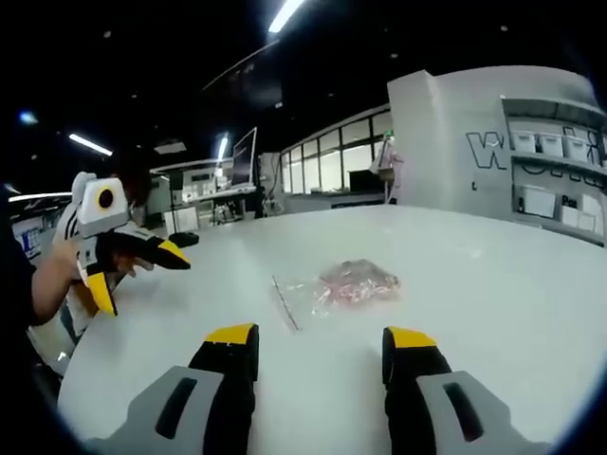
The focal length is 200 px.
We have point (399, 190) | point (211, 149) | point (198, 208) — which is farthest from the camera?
point (211, 149)

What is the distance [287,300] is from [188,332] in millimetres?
111

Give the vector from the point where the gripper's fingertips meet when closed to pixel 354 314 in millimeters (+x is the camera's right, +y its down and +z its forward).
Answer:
(26, 18, 50)

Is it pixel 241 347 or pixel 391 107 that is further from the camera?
pixel 391 107

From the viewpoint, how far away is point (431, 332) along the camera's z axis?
0.135 m

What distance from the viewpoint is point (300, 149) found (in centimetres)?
475.5

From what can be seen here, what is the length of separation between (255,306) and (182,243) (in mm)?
368

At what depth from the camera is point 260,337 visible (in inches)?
5.84

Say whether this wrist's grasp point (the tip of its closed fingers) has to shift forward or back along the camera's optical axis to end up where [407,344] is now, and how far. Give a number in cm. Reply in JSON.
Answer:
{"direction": "back", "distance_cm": 4.8}

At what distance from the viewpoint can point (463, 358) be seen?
9.6cm

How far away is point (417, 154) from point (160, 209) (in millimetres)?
5379

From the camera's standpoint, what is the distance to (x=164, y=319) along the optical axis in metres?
0.156

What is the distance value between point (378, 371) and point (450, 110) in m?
2.826

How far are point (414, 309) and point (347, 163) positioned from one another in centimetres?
412.8

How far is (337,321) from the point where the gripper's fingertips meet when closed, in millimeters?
46

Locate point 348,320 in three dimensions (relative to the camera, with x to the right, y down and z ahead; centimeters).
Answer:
(3.0, 7.6, 16.8)

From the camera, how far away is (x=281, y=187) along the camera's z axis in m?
5.056

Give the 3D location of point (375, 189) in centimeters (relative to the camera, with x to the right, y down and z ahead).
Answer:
(91.7, -73.6, 291.4)

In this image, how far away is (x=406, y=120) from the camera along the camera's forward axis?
2.153 metres

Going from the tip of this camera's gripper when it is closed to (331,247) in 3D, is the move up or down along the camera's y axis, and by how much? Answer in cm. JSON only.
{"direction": "up", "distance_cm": 3.4}

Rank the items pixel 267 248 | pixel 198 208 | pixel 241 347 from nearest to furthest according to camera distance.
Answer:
1. pixel 241 347
2. pixel 267 248
3. pixel 198 208

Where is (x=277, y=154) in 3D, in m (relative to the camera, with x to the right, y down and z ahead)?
(-0.995, -2.166, 4.899)

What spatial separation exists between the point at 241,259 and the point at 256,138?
0.538 metres

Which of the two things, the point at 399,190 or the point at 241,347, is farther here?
the point at 399,190

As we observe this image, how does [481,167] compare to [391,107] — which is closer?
[481,167]

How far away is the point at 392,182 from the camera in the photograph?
249.9cm

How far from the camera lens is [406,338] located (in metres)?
0.084
